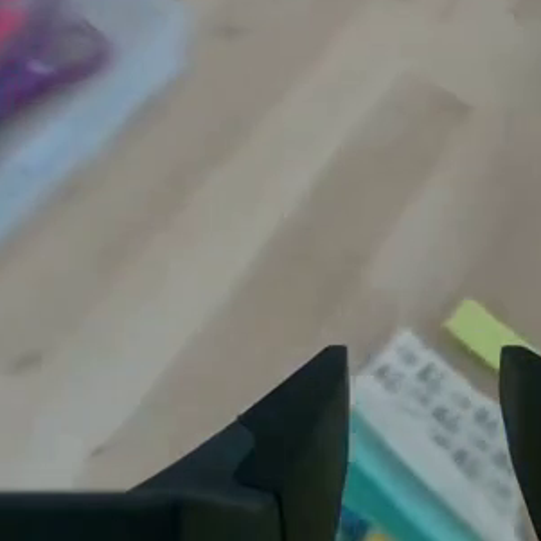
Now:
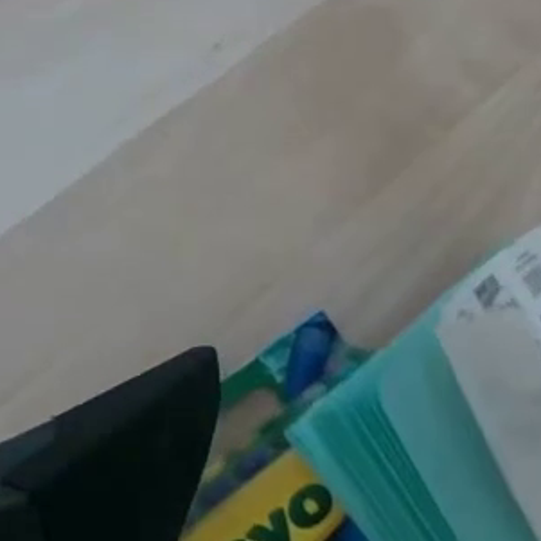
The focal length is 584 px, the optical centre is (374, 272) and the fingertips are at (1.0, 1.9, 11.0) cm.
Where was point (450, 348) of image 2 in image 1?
[371, 418]
